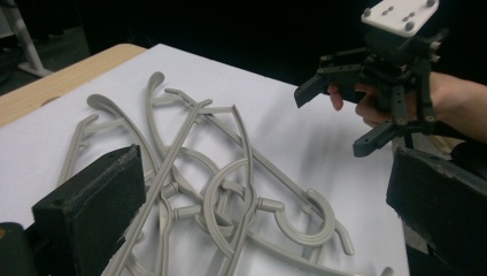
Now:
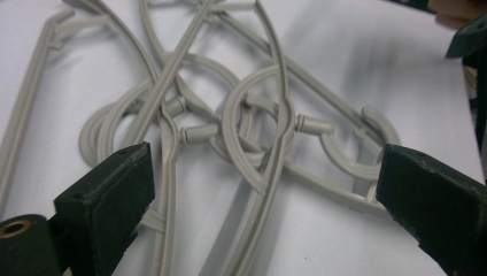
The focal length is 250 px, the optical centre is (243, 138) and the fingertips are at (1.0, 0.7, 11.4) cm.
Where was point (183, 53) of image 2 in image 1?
[177, 149]
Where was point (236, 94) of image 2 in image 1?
[215, 180]
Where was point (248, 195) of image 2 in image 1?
[222, 260]
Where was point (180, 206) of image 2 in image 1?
[171, 268]
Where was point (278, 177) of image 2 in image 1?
[241, 245]
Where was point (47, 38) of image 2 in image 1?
[79, 138]
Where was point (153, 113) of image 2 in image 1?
[155, 197]
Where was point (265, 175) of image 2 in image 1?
[232, 243]
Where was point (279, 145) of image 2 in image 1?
[243, 220]
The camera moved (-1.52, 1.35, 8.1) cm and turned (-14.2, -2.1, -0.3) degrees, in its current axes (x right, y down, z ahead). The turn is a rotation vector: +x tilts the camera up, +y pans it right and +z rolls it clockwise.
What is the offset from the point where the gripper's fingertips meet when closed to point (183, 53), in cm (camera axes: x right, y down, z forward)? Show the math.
Match in image 1: (177, 149)
Lens distortion: small
With the camera's turn undone = (177, 149) rotated by (14.2, 2.1, 0.3) degrees = (186, 86)
Parallax in y = 86 − 53 = 33 px
Pixels from centre = 86 − 138 = -52 px
Depth = (focal length × move down − pixels from centre × move ahead) ÷ parallax = (250 × 1.35 − (-52) × 8.1) ÷ 33 = (337.5 − (-421.2)) ÷ 33 = 758.7 ÷ 33 = 23.0 cm
Right of the camera = (x − centre x) × depth ÷ focal length = (183 − 243) × 23.0 ÷ 250 = -5.5 cm
Down from the camera = (y − centre y) × depth ÷ focal length = (53 − 138) × 23.0 ÷ 250 = -7.8 cm
From the fingertips = (right, down, depth) − fingertips = (-5.5, -7.8, 23.0) − (1.0, 0.7, 11.4) = (-6.5, -8.5, 11.6) cm
Would the fingertips close on that exact spot? no
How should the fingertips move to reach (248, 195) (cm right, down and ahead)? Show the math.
Match in image 1: (222, 260)
Lens distortion: small
With the camera's turn undone = (222, 260) rotated by (14.2, 2.1, 0.3) degrees = (232, 190)
Parallax in x = 232 − 248 = -16 px
Pixels from centre = 232 − 243 = -11 px
Depth = (focal length × move right − pixels from centre × move ahead) ÷ parallax = (250 × (-1.52) − (-11) × 8.1) ÷ (-16) = (-380 − (-89.1)) ÷ (-16) = -290.9 ÷ (-16) = 18.2 cm
Right of the camera = (x − centre x) × depth ÷ focal length = (248 − 243) × 18.2 ÷ 250 = 0.4 cm
Down from the camera = (y − centre y) × depth ÷ focal length = (195 − 138) × 18.2 ÷ 250 = 4.1 cm
From the fingertips = (right, down, depth) − fingertips = (0.4, 4.1, 18.2) − (1.0, 0.7, 11.4) = (-0.6, 3.4, 6.8) cm
Would the fingertips close on that exact spot? no
